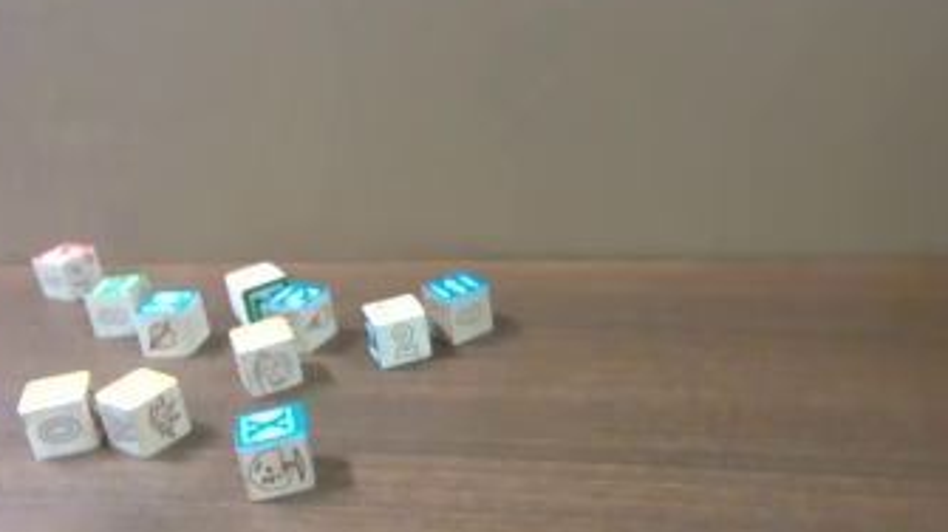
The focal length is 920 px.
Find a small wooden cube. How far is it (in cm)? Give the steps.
Position in the image: (142, 406)
Opposite edges: (129, 375), (158, 451)
Span in pixels = √((158 - 129)² + (451 - 375)²) = 81 px
Physical span ≈ 4.1 cm
Depth = focal length · physical span / span in pixels = 920 · 4.1 / 81 = 46.6 cm
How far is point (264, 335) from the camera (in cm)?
50.5
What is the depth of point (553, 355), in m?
0.525
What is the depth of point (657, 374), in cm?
49.8
